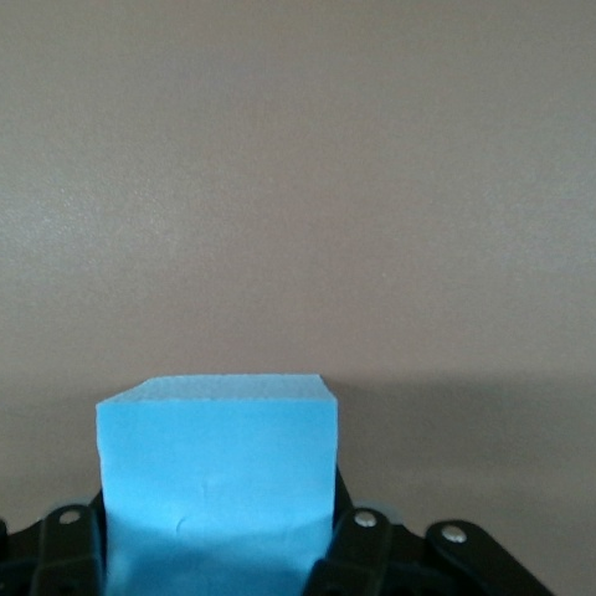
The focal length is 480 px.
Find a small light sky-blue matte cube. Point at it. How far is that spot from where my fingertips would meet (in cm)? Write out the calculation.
Where the fingertips would meet: pixel (234, 474), depth ≈ 16.4 cm
Small light sky-blue matte cube: pixel (217, 462), depth ≈ 11.8 cm
Forward = object depth - fingertip depth = 11.8 - 16.4 = -4.6 cm
Right of the fingertips ≈ -0.1 cm
Down from the fingertips ≈ -2.0 cm
Distance = √(forward² + right² + down²) = √((-4.6)² + (-0.1)² + (-2.0)²) = 5.0 cm
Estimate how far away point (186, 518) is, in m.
0.117
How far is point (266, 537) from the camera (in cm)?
11.8
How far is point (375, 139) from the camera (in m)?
0.175
